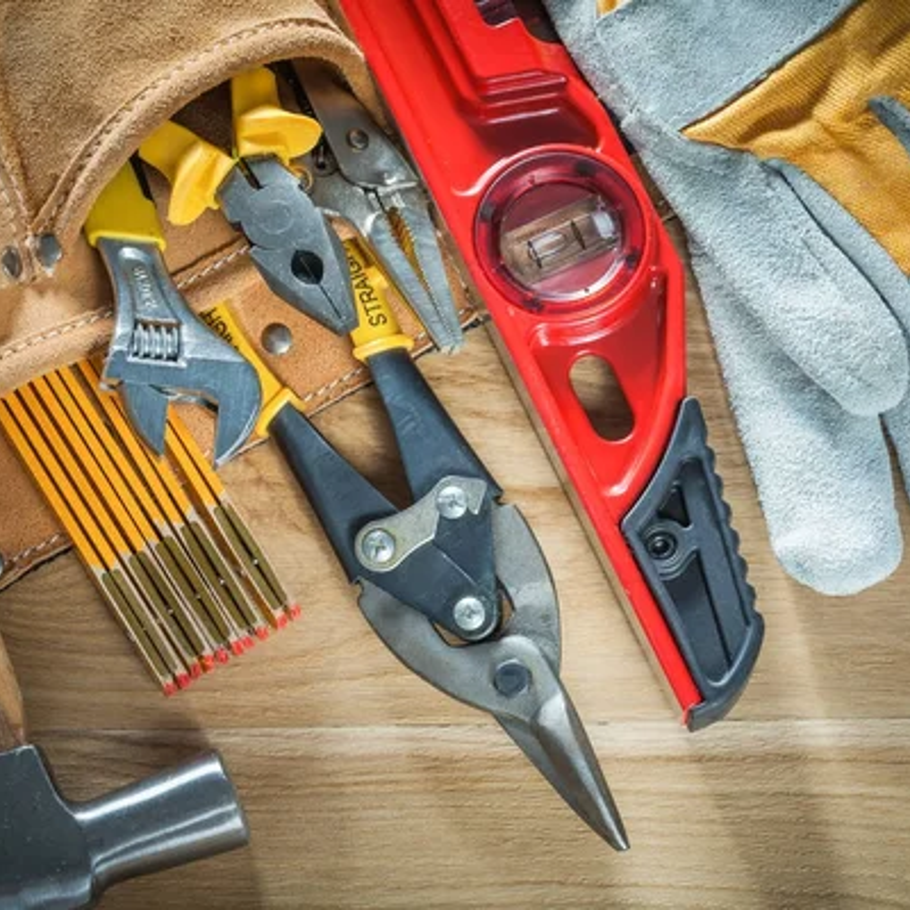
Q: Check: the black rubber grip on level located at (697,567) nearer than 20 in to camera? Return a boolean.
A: False
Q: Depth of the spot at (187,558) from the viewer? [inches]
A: 25.8 in.
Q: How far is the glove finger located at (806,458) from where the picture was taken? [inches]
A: 26.0 in.
